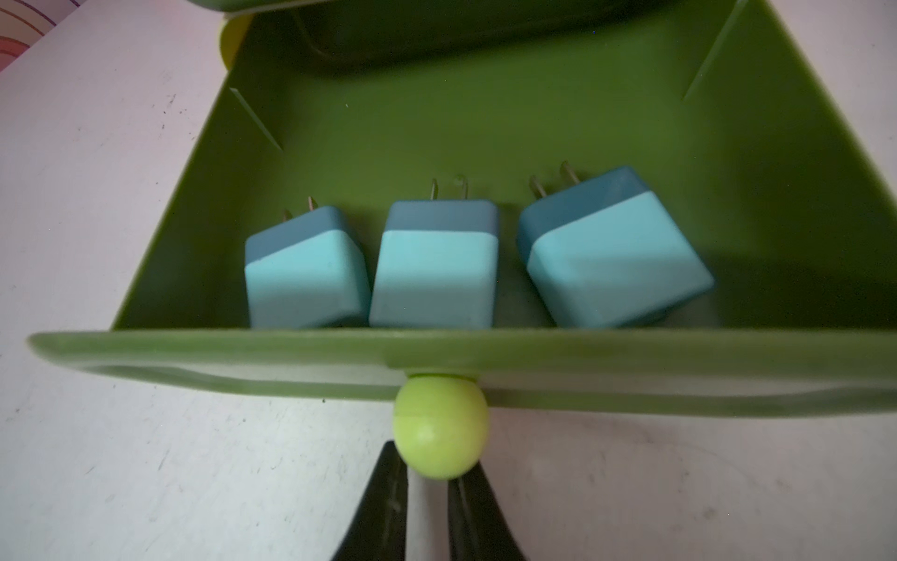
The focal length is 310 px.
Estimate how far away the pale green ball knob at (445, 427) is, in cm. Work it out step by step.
Actual span ≈ 2.1 cm
Edge pixels: (393, 427), (488, 427)
Span in the image = 488 − 393 = 95 px
Distance from the camera = focal length × actual span ÷ span in the image = 310 × 2.1 ÷ 95 = 6.9 cm
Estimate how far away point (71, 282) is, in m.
0.18
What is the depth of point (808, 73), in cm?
7.8
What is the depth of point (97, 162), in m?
0.23
